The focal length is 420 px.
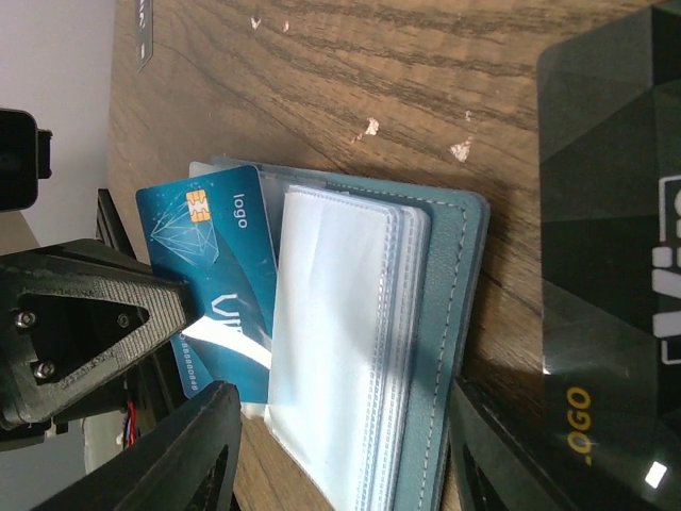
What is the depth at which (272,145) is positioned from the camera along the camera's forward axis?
169 millimetres

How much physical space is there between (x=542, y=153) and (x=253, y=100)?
13.5cm

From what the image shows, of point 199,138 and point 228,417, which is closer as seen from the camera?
point 228,417

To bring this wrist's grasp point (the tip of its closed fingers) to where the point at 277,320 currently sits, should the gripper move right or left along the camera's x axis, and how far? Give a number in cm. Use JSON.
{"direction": "left", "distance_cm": 2.3}

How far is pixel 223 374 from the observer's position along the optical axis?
16.0 centimetres

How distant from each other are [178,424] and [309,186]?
3.20 inches

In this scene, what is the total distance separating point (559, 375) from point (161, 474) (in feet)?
0.237

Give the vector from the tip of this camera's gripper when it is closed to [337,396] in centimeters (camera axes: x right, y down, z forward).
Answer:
(-0.2, 0.6, 2.4)

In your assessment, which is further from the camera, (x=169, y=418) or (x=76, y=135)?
(x=76, y=135)

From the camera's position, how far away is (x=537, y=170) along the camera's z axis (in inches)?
3.26

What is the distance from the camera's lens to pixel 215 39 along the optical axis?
8.45 inches

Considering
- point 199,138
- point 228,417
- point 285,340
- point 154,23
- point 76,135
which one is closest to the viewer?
point 228,417

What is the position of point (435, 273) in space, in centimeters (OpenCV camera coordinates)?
(2.2, 0.4, 9.4)

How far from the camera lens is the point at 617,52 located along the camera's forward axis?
71mm

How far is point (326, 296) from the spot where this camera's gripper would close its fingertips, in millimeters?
34

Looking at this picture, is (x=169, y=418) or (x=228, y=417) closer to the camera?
(x=169, y=418)

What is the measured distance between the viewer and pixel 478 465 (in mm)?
83

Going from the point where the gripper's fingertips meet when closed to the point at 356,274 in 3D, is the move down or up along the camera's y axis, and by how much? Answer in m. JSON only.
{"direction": "up", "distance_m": 0.030}

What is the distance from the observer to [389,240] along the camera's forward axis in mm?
99

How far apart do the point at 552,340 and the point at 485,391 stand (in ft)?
0.055

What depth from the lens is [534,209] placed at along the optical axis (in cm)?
8.4

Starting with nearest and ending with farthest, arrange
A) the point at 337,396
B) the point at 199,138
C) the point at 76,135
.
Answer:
the point at 337,396, the point at 199,138, the point at 76,135

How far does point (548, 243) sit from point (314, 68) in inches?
4.00

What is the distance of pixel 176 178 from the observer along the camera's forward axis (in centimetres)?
27.4

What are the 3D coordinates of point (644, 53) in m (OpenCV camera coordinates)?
(0.050, -0.033, 0.068)

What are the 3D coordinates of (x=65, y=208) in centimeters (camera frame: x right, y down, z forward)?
(-37.1, -6.4, 55.9)
